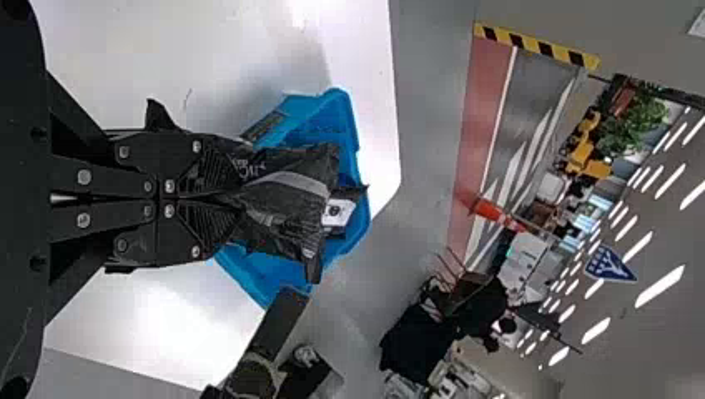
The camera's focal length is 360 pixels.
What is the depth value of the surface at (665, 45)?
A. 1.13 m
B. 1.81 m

B

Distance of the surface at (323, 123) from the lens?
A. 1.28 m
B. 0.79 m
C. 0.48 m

C

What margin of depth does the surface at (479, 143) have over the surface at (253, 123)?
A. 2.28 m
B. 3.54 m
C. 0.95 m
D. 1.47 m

B

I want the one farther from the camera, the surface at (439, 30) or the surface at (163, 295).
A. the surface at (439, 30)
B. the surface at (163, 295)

A

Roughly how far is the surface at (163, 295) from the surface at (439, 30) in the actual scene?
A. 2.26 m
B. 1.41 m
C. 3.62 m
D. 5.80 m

A

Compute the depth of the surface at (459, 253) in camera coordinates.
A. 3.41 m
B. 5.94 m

B

